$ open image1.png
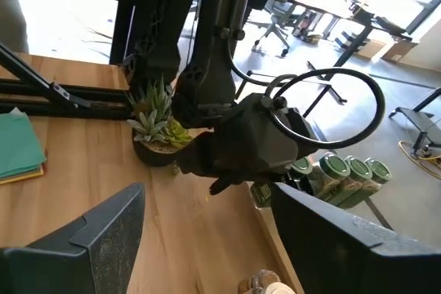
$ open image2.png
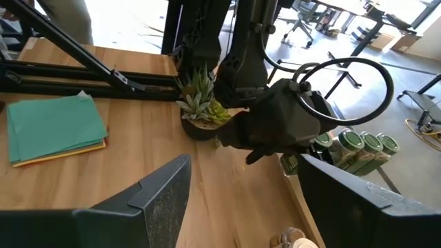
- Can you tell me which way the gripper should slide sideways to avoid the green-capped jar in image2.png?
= left
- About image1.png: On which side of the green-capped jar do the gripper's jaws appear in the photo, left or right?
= left
